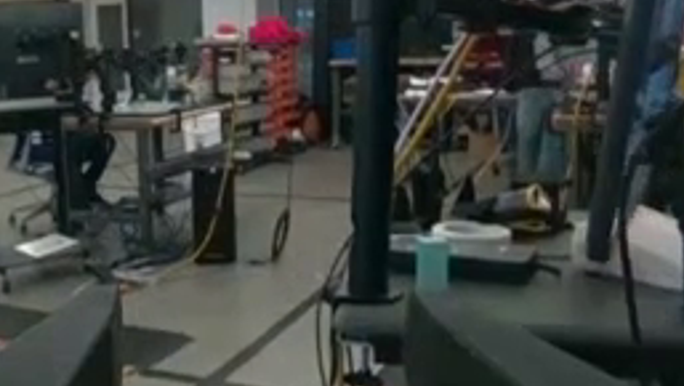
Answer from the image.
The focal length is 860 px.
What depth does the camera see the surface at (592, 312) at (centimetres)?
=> The depth is 99.7 centimetres.
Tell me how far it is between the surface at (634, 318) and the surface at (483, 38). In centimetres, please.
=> The distance is about 40.3 centimetres.
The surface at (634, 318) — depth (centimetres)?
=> About 94.7 centimetres from the camera.
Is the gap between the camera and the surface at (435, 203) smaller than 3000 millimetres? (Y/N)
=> Y.
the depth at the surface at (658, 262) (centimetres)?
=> About 107.6 centimetres from the camera.
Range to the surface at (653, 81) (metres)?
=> Approximately 0.986 metres.
